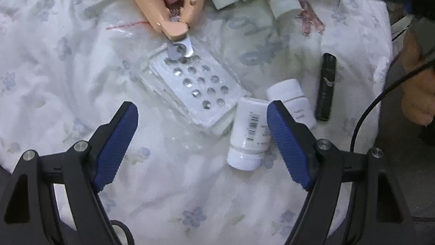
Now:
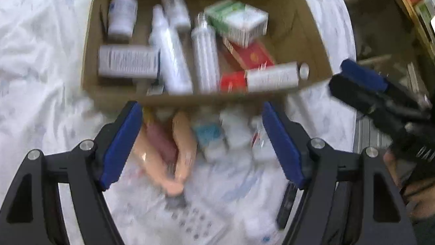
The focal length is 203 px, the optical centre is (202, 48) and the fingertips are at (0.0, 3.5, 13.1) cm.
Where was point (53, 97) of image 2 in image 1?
out of view
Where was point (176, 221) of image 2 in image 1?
[180, 79]
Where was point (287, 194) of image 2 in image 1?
[324, 69]
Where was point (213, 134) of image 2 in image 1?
out of view
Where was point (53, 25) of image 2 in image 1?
out of view
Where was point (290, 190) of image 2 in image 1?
[327, 63]
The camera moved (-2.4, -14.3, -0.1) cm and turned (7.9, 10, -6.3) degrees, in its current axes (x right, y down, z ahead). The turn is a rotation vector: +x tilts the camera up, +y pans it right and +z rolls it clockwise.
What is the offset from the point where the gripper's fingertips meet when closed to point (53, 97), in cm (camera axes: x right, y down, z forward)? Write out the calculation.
Match in image 1: out of view, so can't triangulate
Depth by eye ~ 18.6 cm
Right of the camera ~ -17.5 cm
Down from the camera ~ 5.8 cm
Offset = (right, down, depth) - fingertips = (-17.5, 5.8, 18.6) - (0.0, 3.5, 13.1) = (-17.5, 2.3, 5.5) cm
Between the fingers? no
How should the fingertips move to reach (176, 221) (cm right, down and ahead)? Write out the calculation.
Match in image 1: (180, 79)
Lens distortion: too large to triangulate
Depth by eye ~ 16.5 cm
Right of the camera ~ -2.9 cm
Down from the camera ~ 19.4 cm
Offset = (right, down, depth) - fingertips = (-2.9, 19.4, 16.5) - (0.0, 3.5, 13.1) = (-2.9, 15.9, 3.4) cm
Between the fingers? no
